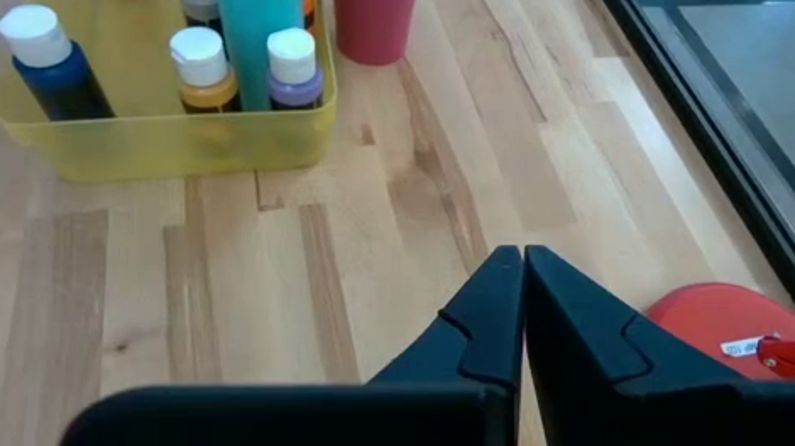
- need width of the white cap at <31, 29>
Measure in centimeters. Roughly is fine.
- roughly 3 cm
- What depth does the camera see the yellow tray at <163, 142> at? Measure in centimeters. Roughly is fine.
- roughly 33 cm
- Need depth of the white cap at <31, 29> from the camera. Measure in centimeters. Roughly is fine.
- roughly 29 cm
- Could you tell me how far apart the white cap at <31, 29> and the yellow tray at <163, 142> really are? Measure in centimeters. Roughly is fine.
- roughly 8 cm
